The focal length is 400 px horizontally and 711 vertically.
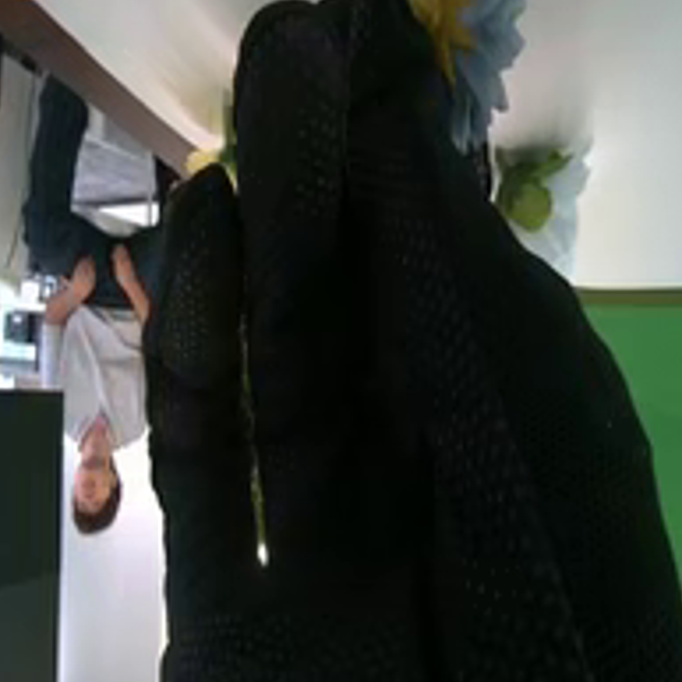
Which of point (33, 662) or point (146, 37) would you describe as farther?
point (33, 662)

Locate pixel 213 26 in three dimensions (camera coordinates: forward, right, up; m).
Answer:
(0.129, -0.041, 0.057)

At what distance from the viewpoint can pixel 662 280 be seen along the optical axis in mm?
284

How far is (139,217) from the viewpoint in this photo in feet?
8.93

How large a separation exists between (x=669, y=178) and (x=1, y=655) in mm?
775

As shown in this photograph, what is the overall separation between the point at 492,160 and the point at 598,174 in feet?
0.17

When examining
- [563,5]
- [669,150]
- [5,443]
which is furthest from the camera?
[5,443]

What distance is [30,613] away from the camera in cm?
58.8

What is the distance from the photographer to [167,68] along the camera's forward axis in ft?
0.48

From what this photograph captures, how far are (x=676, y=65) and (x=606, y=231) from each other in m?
0.11

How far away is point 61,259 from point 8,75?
0.56m

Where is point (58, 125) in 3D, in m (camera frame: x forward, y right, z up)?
(1.646, -1.154, 0.496)

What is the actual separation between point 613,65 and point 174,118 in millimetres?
167

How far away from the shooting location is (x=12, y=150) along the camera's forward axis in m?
1.79

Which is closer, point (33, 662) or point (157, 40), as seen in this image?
point (157, 40)

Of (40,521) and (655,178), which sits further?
(40,521)

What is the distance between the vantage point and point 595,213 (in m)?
0.21

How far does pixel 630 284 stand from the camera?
301mm

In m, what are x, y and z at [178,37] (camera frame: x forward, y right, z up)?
(0.134, -0.054, 0.057)

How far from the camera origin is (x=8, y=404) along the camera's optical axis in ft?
1.90

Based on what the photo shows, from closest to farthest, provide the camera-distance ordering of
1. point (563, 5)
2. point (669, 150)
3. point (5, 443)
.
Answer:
point (563, 5), point (669, 150), point (5, 443)

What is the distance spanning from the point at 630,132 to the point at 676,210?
74 mm

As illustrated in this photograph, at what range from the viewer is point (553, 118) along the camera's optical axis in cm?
15.1
